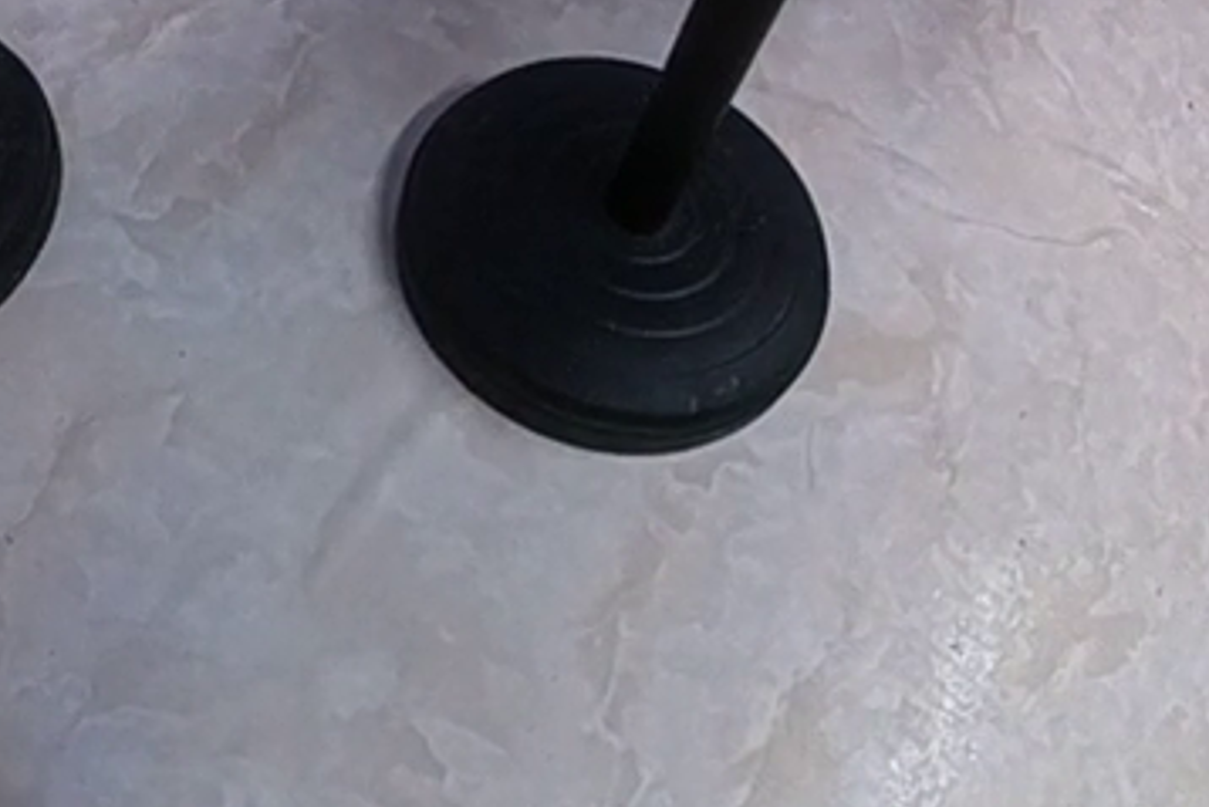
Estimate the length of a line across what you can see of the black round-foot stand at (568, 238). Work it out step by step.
Actual size ≈ 11.1 cm
Endpoints: (412, 160), (807, 358)
Size in the image = √((807 - 412)² + (358 - 160)²) = 442 px
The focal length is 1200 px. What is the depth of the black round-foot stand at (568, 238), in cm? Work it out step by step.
Depth = focal length × actual size / size in the image = 1200 × 11.1 / 442 = 30.1 cm
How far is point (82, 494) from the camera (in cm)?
25.8
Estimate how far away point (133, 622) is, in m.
0.251
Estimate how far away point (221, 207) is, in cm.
28.8
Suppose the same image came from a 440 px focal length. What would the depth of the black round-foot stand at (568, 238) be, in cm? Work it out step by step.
Depth = focal length × actual size / size in the image = 440 × 11.1 / 442 = 11.0 cm
